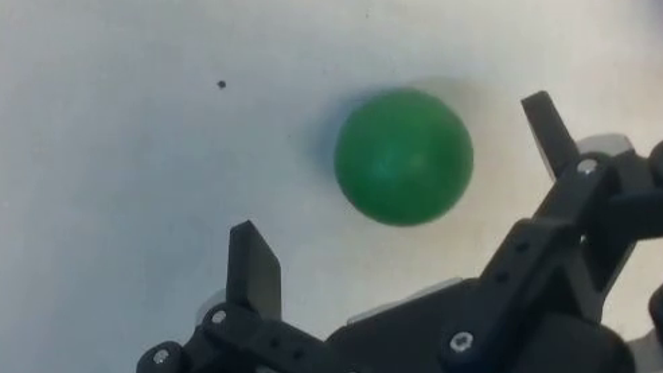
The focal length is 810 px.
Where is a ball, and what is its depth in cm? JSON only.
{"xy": [405, 155], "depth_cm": 24.4}
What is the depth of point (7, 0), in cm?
26.2
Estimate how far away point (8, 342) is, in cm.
36.1
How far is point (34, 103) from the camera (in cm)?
28.5
